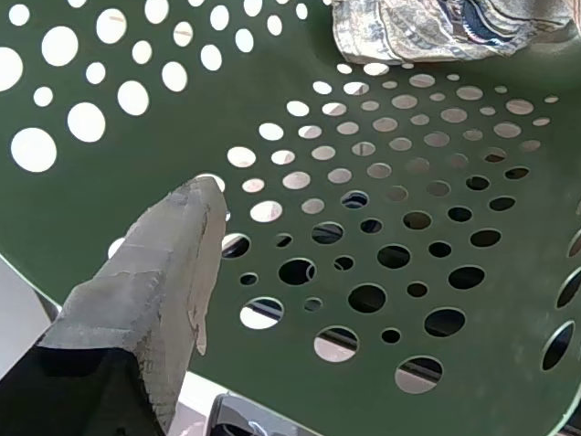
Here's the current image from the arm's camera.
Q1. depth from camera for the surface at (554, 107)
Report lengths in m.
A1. 0.332 meters

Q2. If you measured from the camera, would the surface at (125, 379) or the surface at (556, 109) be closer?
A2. the surface at (125, 379)

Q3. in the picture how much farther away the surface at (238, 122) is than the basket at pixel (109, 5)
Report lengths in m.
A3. 0.048 meters

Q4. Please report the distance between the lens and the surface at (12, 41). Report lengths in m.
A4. 0.264 meters

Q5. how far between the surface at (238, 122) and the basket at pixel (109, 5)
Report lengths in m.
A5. 0.088 meters

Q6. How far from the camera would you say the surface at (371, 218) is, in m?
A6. 0.275 meters

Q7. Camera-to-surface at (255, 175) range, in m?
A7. 0.320 meters

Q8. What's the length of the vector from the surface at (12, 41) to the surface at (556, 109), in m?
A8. 0.276 meters

